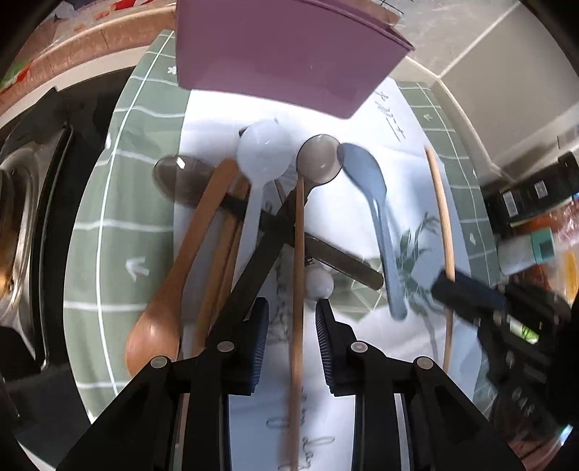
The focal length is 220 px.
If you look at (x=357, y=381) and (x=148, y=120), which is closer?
(x=357, y=381)

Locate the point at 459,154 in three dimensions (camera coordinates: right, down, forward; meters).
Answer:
(0.250, -0.133, 0.240)

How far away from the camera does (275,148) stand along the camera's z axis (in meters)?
0.133

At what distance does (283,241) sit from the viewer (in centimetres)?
13.1

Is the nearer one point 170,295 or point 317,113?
point 170,295

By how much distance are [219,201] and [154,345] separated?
92mm

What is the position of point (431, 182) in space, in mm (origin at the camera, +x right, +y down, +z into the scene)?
(164, -73, 215)

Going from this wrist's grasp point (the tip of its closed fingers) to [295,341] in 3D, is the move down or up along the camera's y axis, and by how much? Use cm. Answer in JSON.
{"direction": "down", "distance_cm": 1.9}

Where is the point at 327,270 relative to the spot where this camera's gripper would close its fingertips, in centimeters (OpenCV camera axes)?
(2.5, -1.7, 1.7)

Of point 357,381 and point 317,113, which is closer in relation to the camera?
point 357,381

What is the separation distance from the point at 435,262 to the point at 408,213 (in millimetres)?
57

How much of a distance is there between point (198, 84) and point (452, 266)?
0.238 metres

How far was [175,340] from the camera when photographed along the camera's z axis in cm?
10.1

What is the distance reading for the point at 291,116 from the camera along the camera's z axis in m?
0.172

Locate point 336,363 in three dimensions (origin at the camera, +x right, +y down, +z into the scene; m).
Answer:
(0.017, 0.044, 0.072)

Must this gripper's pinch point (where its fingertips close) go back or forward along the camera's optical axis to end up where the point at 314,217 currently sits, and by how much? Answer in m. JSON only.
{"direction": "forward", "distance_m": 0.024}

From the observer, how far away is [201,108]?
0.148 m

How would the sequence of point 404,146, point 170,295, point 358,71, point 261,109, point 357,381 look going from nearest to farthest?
point 357,381 < point 170,295 < point 358,71 < point 261,109 < point 404,146

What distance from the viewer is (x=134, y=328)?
0.310ft

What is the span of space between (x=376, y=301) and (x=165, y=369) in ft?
0.466

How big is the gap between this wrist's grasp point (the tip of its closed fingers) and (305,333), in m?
0.023

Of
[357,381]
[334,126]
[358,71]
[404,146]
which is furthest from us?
[404,146]

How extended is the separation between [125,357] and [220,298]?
0.229 feet

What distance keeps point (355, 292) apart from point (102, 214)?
0.562 feet

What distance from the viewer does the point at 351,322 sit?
0.143 m

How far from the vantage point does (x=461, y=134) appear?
0.248 metres

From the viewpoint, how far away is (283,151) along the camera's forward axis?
0.441 feet
